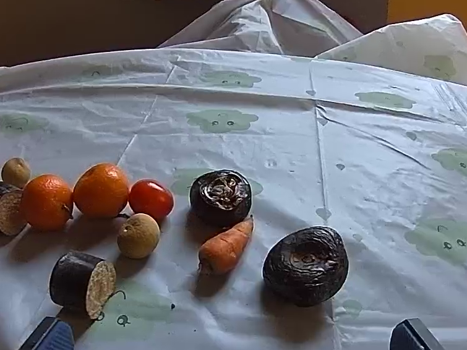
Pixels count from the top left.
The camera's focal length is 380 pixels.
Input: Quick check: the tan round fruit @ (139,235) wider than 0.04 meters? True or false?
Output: False.
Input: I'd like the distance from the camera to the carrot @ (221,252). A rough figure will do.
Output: Approx. 0.21 meters.
